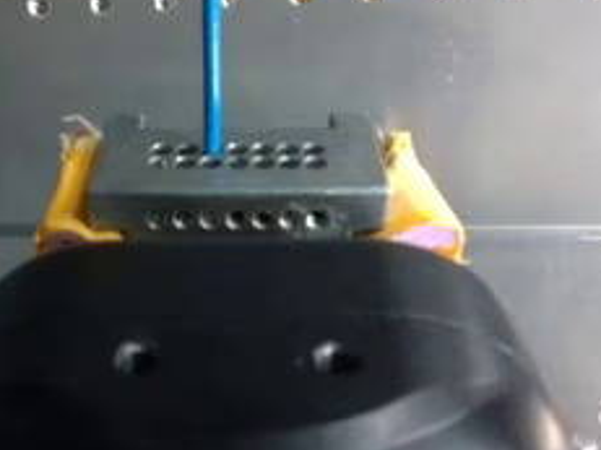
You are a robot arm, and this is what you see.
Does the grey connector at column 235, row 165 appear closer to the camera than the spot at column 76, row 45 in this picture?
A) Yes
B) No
A)
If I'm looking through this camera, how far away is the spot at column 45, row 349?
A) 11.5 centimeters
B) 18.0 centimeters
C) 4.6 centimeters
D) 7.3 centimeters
D)
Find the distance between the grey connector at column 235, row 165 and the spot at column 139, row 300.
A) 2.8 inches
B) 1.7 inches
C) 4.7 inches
B)
